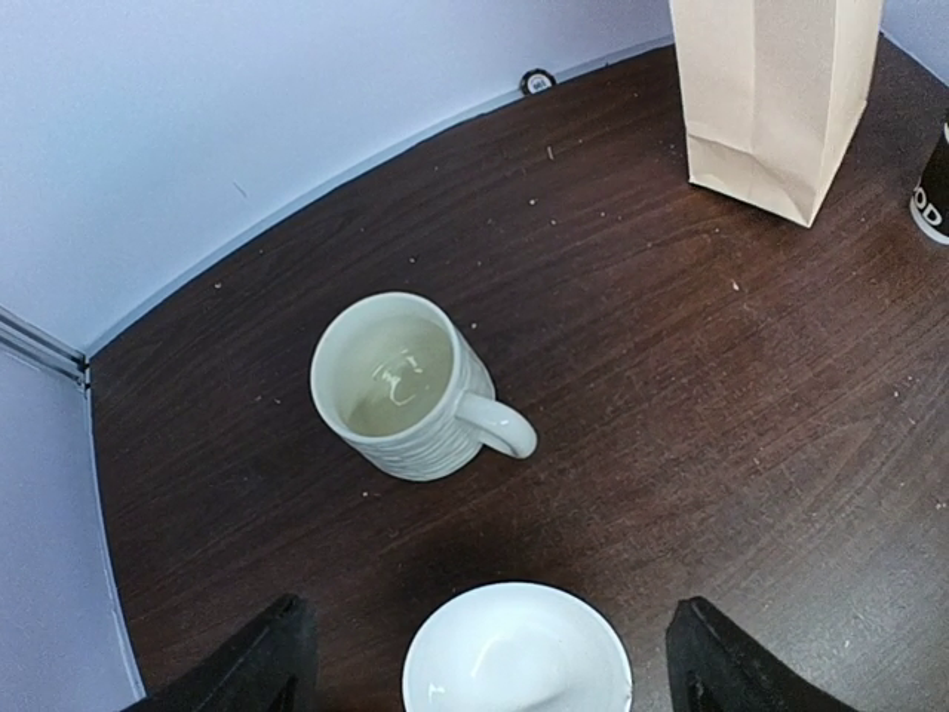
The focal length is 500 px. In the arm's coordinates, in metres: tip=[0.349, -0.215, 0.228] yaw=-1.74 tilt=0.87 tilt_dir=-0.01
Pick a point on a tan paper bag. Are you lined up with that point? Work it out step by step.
Tan paper bag: pixel (776, 73)
Spot straight below the gripper: (548, 602)
Offset right in the picture ≈ 0.173 m
Offset up in the picture ≈ 0.289 m
Picture right, in the arm's axes = (cos(yaw), sin(yaw)) = (cos(-1.74), sin(-1.74)) = (-0.168, -0.986)
Picture up, in the arm's axes = (-sin(yaw), cos(yaw)) = (0.986, -0.168)
Move = offset right × picture right + offset up × picture up = 0.173 × (-0.168, -0.986) + 0.289 × (0.986, -0.168) = (0.256, -0.219) m
Goal = tip + move = (0.349, -0.215) + (0.256, -0.219) = (0.605, -0.434) m
Distance to move = √(0.256² + (-0.219)²) = 0.337 m
Lined up (within 0.02 m)? 0.337 ≥ 0.02, so no
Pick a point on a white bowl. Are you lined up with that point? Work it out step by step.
White bowl: pixel (509, 645)
Spot straight below the gripper: (548, 602)
Offset right in the picture ≈ -0.027 m
Offset up in the picture ≈ -0.029 m
Picture right, in the arm's axes = (cos(yaw), sin(yaw)) = (cos(-1.74), sin(-1.74)) = (-0.168, -0.986)
Picture up, in the arm's axes = (-sin(yaw), cos(yaw)) = (0.986, -0.168)
Move = offset right × picture right + offset up × picture up = -0.027 × (-0.168, -0.986) + (-0.029) × (0.986, -0.168) = (-0.024, 0.031) m
Goal = tip + move = (0.349, -0.215) + (-0.024, 0.031) = (0.325, -0.184) m
Distance to move = √((-0.024)² + 0.031²) = 0.039 m
Lined up (within 0.02 m)? 0.039 ≥ 0.02, so no
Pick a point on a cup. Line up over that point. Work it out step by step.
Cup: pixel (401, 386)
Spot straight below the gripper: (548, 602)
Offset right in the picture ≈ -0.101 m
Offset up in the picture ≈ 0.141 m
Picture right, in the arm's axes = (cos(yaw), sin(yaw)) = (cos(-1.74), sin(-1.74)) = (-0.168, -0.986)
Picture up, in the arm's axes = (-sin(yaw), cos(yaw)) = (0.986, -0.168)
Move = offset right × picture right + offset up × picture up = -0.101 × (-0.168, -0.986) + 0.141 × (0.986, -0.168) = (0.156, 0.076) m
Goal = tip + move = (0.349, -0.215) + (0.156, 0.076) = (0.505, -0.139) m
Distance to move = √(0.156² + 0.076²) = 0.174 m
Lined up to begin with (within 0.02 m)? 0.174 ≥ 0.02, so no
